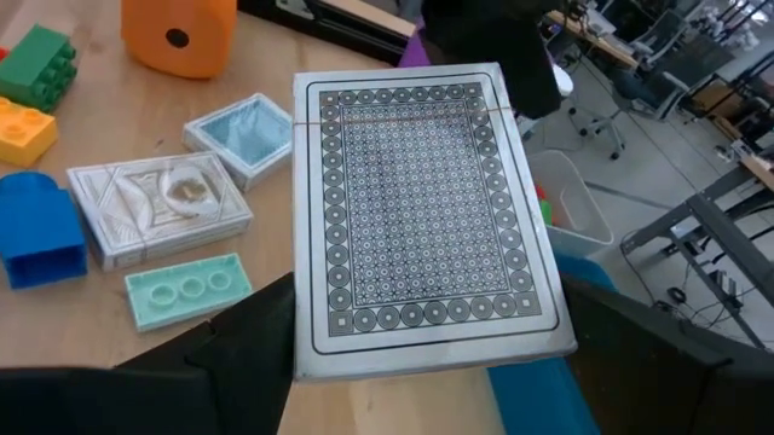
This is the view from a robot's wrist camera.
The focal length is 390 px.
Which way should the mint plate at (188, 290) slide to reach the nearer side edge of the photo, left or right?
Left.
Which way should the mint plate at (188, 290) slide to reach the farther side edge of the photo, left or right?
Right.
